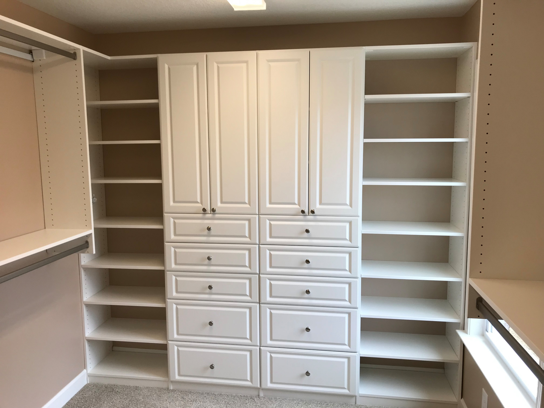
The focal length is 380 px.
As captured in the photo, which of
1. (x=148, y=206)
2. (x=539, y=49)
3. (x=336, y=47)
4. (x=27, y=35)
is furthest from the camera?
(x=148, y=206)

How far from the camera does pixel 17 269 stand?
6.11 ft

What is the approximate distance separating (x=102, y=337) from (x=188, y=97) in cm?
184

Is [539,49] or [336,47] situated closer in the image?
[539,49]

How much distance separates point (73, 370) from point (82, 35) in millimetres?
2412

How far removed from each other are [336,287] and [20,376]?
194 centimetres

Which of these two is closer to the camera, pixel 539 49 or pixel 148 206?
pixel 539 49

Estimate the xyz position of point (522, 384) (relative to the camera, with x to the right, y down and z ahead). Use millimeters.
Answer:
(1226, 885, 1864)

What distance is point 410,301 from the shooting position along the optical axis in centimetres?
275

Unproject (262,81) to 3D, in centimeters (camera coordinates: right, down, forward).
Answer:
(-6, -76, 238)

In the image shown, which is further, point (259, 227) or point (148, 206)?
point (148, 206)

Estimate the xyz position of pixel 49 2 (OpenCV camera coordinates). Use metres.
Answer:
(-1.35, -1.22, 2.30)

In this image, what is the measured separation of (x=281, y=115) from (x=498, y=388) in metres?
1.87

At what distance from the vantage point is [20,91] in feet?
7.25

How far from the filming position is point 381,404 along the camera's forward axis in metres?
2.54

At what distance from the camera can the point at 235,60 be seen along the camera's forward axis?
2.39 metres

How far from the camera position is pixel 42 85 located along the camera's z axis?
2287 mm

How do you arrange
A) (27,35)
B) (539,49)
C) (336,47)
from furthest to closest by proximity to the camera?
(336,47)
(27,35)
(539,49)

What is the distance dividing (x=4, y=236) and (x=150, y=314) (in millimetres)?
1316

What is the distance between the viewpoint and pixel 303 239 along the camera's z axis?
2465 mm

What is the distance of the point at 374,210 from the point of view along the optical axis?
2799 mm

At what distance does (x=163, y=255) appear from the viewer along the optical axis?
9.69 ft

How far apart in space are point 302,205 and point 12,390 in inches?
77.9
